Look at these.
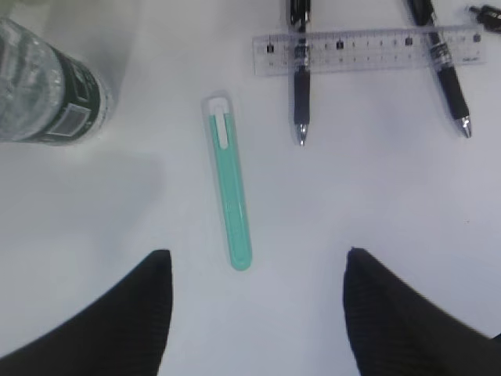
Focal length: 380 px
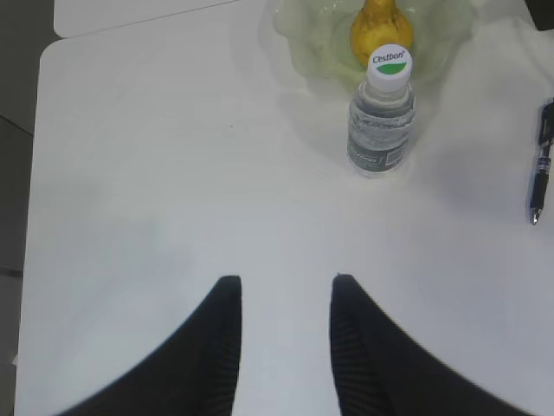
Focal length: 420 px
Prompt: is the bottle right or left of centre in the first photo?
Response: left

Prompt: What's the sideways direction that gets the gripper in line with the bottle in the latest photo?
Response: right

